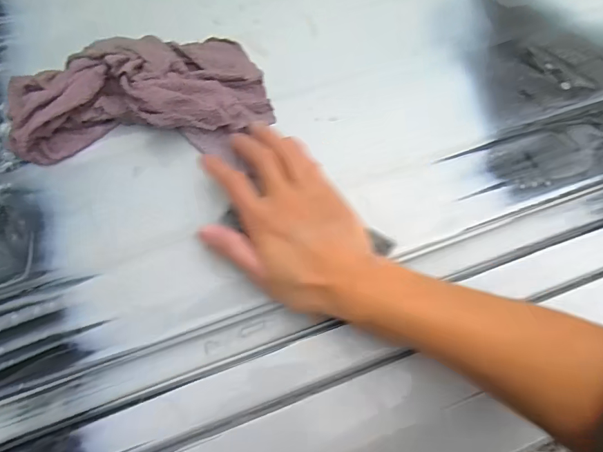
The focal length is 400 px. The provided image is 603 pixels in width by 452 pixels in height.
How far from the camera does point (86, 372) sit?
0.955 feet

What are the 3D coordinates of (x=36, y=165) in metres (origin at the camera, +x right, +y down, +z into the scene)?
(-0.233, -0.053, 0.334)

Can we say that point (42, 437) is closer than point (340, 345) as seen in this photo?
Yes

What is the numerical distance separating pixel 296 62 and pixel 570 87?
276 mm

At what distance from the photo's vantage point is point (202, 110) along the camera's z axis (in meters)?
0.347

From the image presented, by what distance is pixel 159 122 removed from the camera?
337mm

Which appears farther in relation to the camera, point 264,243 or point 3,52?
point 3,52

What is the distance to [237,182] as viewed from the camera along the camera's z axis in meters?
0.305

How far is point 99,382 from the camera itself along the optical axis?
11.50 inches

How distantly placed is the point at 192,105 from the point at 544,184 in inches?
12.73

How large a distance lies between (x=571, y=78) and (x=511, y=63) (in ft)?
0.195

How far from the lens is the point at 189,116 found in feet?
1.125

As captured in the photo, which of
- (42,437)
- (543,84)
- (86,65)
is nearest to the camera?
(42,437)

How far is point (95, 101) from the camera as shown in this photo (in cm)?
33.5

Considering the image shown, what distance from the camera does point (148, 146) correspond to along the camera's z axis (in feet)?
1.171

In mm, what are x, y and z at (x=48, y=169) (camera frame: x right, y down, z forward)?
(-222, -49, 333)

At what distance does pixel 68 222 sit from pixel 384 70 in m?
0.327

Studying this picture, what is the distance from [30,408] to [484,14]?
56.7 cm

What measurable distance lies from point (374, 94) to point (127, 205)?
254 millimetres

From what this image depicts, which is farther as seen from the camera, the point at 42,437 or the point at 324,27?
the point at 324,27

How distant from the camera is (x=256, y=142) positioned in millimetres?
332

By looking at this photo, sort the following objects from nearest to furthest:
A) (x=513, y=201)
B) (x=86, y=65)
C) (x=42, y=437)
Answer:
(x=42, y=437) < (x=86, y=65) < (x=513, y=201)

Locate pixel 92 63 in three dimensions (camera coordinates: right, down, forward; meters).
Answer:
(-0.183, -0.143, 0.337)
